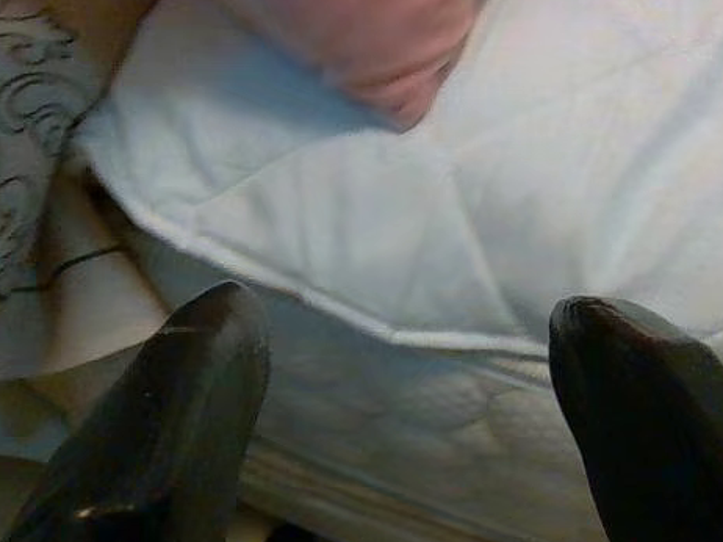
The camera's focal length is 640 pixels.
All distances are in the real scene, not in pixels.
[request] Please compute the straight-line distance between the spot at (525, 5) and the spot at (587, 411).
[reply] ~22.4 cm.
[request] Please estimate how far the spot at (559, 22) lies from the spot at (205, 28).
[reply] ~16.0 cm.
[request] How far off is the spot at (401, 299) from the spot at (363, 151)?
[reply] ~6.5 cm.
[request] Find the distance between the spot at (401, 299) and the camera.
[reply] ~27.0 cm.
[request] Where along the depth axis is the spot at (525, 5), counting from the camera?
[reply] ~26.8 cm.
[request] Need the camera-distance difference: the spot at (363, 151) minus the spot at (587, 411).
[reply] ~17.3 cm.
[request] How far away from the viewer does the spot at (559, 22) sit?
[reply] ~26.2 cm.
[request] How far does the camera sit from the spot at (205, 28)?
[reply] ~29.3 cm.
